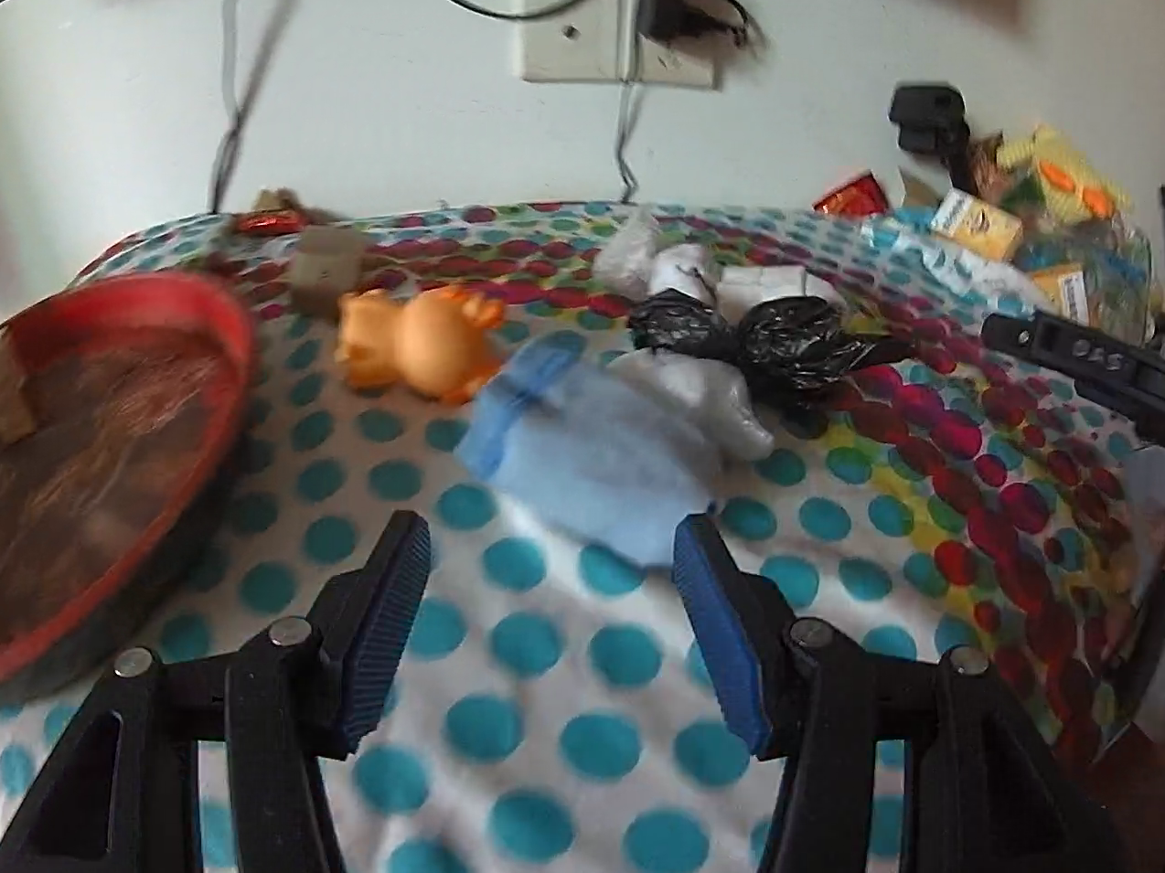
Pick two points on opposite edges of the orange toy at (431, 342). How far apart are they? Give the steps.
Actual size ≈ 7.6 cm
Edge pixels: (338, 335), (491, 348)
Apparent size = √((491 − 338)² + (348 − 335)²) = 154 px
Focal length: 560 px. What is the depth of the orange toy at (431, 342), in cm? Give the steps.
Depth = focal length × actual size / apparent size = 560 × 7.6 / 154 = 27.6 cm
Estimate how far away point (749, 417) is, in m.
0.23
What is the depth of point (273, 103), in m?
0.41
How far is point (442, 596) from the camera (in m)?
0.19
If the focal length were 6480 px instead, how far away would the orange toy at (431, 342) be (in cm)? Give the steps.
Depth = focal length × actual size / apparent size = 6480 × 7.6 / 154 = 319.8 cm
